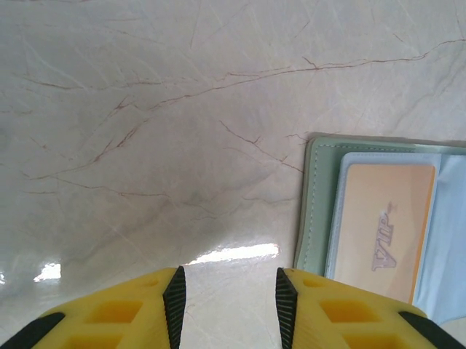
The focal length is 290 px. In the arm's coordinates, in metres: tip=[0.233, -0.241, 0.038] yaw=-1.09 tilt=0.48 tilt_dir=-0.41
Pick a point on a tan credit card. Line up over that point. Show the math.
Tan credit card: pixel (387, 196)
Where the gripper would land: (209, 256)
Gap right in the image ~ 0.090 m
Gap up in the image ~ 0.017 m
Image right, in the arm's axes = (cos(yaw), sin(yaw)) = (cos(-1.09), sin(-1.09)) = (0.462, -0.887)
Image up, in the arm's axes = (-sin(yaw), cos(yaw)) = (0.887, 0.462)
Move = gap right * image right + gap up * image up = 0.090 * (0.462, -0.887) + 0.017 * (0.887, 0.462) = (0.057, -0.072) m
Target = tip + move = (0.233, -0.241) + (0.057, -0.072) = (0.290, -0.313) m
Length of the move = sqrt(0.057**2 + (-0.072)**2) = 0.092 m
Already lined up (within 0.02 m)? 0.092 >= 0.02, so no
